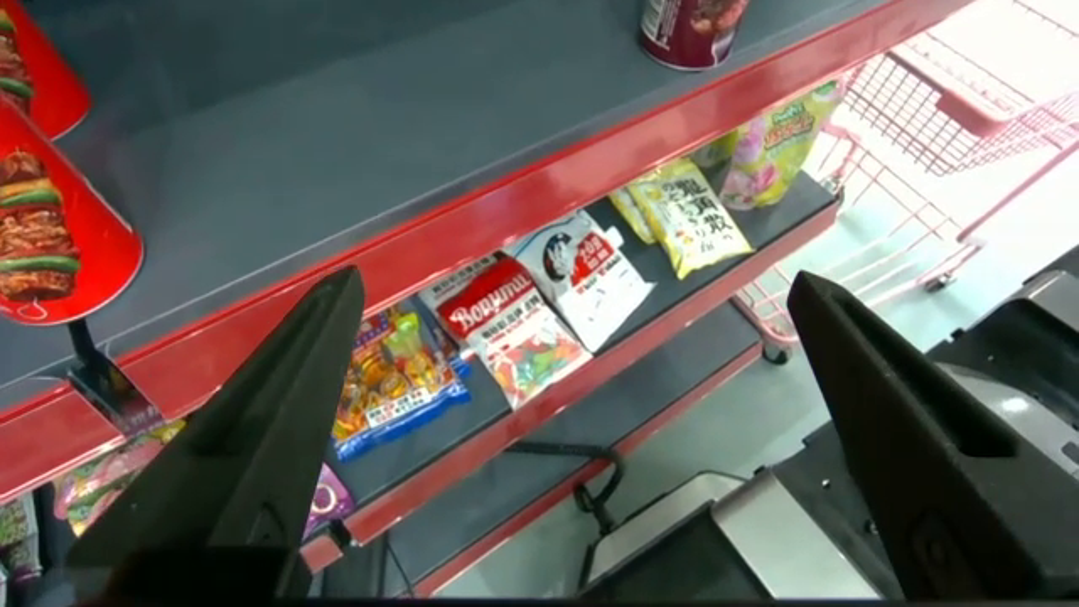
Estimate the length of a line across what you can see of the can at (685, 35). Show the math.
Physical size ≈ 6.2 cm
Edge pixels: (639, 35), (734, 35)
Size in the image = 734 - 639 = 95 px
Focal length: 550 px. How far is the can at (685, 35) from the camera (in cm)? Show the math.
Depth = focal length × physical size / size in the image = 550 × 6.2 / 95 = 35.9 cm
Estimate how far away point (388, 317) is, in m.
0.696
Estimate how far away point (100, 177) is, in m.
0.309
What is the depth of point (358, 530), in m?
0.630
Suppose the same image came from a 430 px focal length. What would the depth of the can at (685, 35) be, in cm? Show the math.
Depth = focal length × physical size / size in the image = 430 × 6.2 / 95 = 28.1 cm
